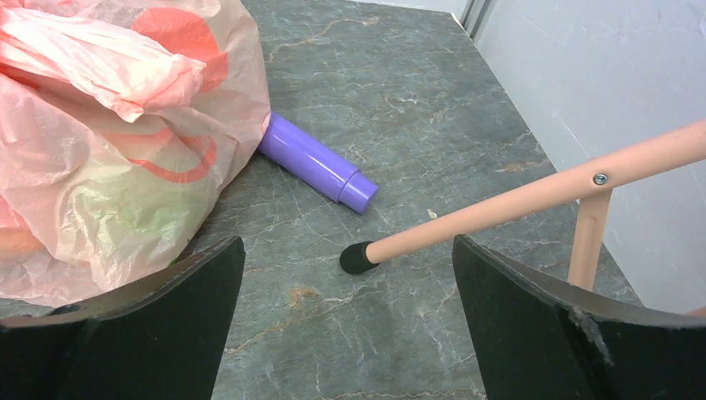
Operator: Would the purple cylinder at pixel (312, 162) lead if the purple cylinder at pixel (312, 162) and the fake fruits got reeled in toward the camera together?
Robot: No
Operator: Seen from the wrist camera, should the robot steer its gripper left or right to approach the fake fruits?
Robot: Left
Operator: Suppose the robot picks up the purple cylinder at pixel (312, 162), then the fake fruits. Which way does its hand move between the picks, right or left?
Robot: Left
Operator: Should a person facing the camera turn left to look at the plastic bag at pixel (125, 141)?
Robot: No
